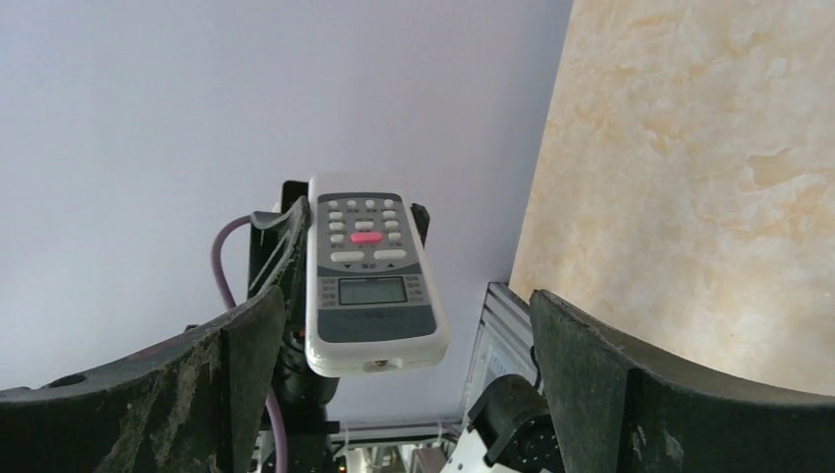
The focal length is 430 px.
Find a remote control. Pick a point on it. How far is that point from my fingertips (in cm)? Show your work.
Where the fingertips would meet: at (406, 298), depth ≈ 14.9 cm
Remote control: at (375, 330), depth ≈ 15.8 cm
Forward = object depth - fingertip depth = 15.8 - 14.9 = 0.9 cm
Right of the fingertips ≈ -1.2 cm
Down from the fingertips ≈ 1.3 cm
Straight-line distance = √(forward² + right² + down²) = √(0.9² + (-1.2)² + 1.3²) = 2.0 cm
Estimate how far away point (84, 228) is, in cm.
53.6
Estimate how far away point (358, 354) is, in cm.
15.1
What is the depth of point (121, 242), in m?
0.55
